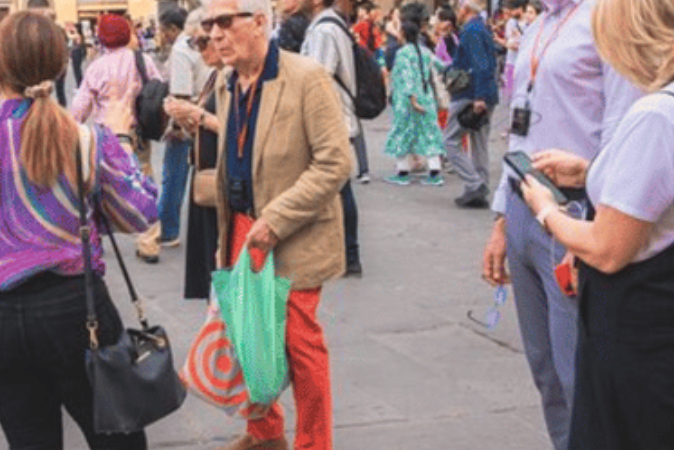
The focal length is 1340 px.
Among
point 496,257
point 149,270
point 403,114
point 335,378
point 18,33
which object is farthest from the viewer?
point 403,114

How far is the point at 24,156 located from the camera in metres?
3.13

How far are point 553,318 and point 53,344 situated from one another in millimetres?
1314

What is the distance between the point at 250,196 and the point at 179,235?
5.10m

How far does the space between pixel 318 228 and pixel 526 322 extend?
2.54 ft

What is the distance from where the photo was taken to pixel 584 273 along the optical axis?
2783 millimetres

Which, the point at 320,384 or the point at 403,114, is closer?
the point at 320,384

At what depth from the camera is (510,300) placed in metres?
7.35

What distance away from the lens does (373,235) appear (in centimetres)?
941

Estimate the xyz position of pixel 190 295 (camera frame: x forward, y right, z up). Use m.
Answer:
(4.71, -0.51, -0.25)

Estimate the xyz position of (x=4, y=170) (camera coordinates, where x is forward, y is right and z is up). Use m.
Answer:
(3.17, -0.80, 0.13)

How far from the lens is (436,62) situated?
12.4 metres

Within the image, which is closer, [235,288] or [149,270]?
[235,288]

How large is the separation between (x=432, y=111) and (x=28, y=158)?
915 centimetres

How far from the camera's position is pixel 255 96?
4.26m

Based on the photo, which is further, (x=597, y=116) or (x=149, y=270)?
(x=149, y=270)

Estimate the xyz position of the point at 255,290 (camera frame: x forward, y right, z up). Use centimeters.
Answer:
(404, -24, -20)

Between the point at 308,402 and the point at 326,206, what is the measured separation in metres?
0.63

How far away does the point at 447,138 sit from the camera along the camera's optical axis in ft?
35.2

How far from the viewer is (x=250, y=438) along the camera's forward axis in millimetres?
4670

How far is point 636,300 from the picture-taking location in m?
2.64

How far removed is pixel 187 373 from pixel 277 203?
64 cm

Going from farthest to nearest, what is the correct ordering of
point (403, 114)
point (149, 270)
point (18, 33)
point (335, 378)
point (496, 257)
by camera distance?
point (403, 114) > point (149, 270) > point (335, 378) > point (496, 257) > point (18, 33)
